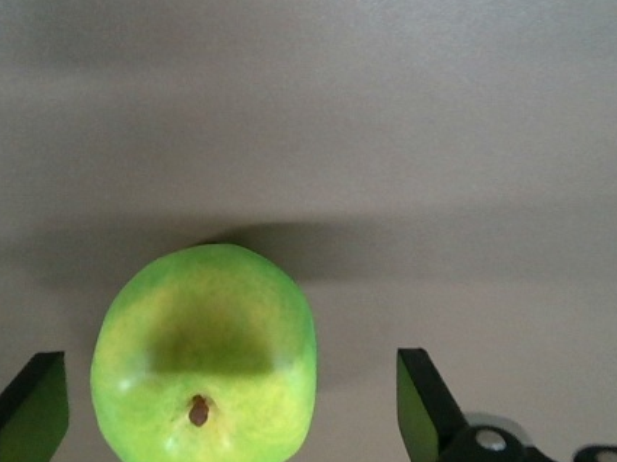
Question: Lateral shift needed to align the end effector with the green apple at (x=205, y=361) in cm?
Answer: Left by 0.8 cm

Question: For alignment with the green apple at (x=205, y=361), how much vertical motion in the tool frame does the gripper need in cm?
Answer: Down by 0.3 cm

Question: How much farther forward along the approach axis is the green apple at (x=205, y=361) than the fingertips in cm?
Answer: 0.5 cm

